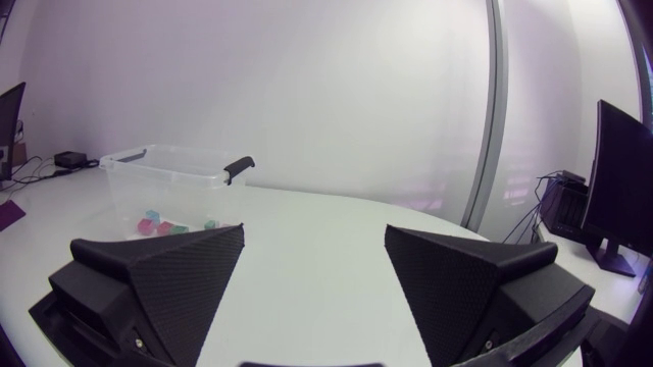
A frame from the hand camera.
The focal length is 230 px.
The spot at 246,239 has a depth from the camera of 47 cm.
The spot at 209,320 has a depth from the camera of 7 cm.
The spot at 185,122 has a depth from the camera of 74 cm.
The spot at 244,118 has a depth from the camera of 75 cm.
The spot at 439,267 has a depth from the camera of 6 cm.
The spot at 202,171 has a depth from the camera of 46 cm.
